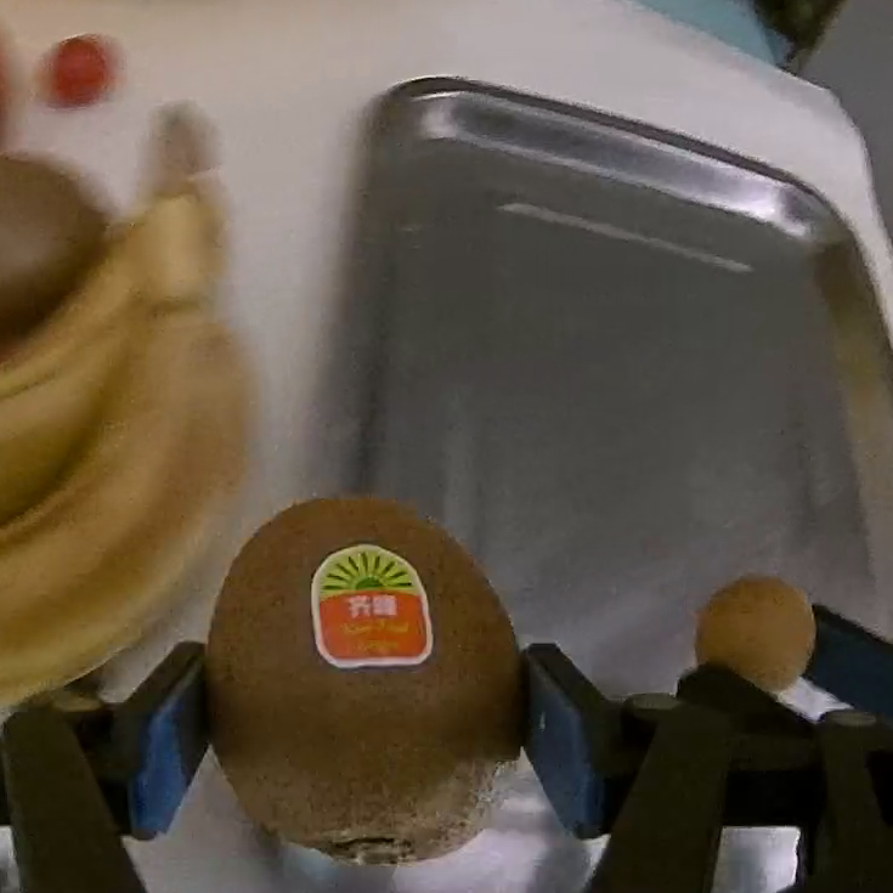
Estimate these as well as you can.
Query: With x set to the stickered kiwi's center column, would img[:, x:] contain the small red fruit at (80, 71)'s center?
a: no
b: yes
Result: a
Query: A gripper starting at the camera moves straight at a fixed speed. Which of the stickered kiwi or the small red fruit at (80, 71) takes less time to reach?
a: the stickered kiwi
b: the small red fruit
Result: a
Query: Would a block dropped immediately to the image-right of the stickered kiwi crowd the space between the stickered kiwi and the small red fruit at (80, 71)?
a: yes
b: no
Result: b
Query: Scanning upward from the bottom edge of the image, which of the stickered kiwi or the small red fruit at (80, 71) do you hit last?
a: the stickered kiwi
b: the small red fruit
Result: b
